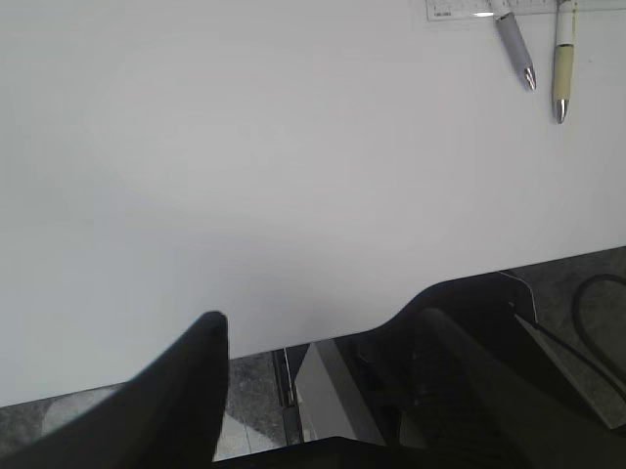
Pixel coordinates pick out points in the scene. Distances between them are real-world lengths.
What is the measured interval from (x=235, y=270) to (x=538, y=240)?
0.726 ft

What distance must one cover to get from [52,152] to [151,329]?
0.13 meters

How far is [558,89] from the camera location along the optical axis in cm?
34.7

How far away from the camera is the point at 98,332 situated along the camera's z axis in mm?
317

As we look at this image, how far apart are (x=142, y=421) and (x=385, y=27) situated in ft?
1.05

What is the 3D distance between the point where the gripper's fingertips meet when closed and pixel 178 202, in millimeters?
225

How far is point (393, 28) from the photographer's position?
0.34 m

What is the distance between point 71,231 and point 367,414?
0.53 m

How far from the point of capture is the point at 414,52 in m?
0.34

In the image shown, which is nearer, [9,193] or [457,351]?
[457,351]

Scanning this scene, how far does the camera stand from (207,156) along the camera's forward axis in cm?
32.3

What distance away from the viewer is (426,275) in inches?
13.62

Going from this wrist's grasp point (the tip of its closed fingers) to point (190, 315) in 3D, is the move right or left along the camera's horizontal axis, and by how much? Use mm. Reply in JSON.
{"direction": "left", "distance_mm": 85}

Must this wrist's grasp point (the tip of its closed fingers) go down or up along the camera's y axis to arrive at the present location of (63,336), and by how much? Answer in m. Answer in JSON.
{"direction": "down", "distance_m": 0.045}

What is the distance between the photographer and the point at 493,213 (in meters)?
0.35

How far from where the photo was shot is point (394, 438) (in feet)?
2.20

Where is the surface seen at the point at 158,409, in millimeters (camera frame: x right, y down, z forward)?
(-24, 30, 76)

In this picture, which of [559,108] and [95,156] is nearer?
[95,156]

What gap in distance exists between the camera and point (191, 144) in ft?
1.06

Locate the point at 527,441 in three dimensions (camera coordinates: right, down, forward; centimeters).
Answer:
(3.0, 3.1, 6.7)

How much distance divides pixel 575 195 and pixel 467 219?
3.36 inches

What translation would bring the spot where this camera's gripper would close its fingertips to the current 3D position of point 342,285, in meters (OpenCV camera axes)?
(0.018, 0.016, 0.218)

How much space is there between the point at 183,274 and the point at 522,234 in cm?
24.4

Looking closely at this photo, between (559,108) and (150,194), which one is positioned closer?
(150,194)

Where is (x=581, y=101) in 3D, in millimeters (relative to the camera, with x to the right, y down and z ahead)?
(196, -86, 356)

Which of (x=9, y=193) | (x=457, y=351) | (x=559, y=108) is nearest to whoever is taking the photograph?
(x=457, y=351)

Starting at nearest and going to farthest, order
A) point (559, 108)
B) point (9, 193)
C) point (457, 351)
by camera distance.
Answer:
1. point (457, 351)
2. point (9, 193)
3. point (559, 108)
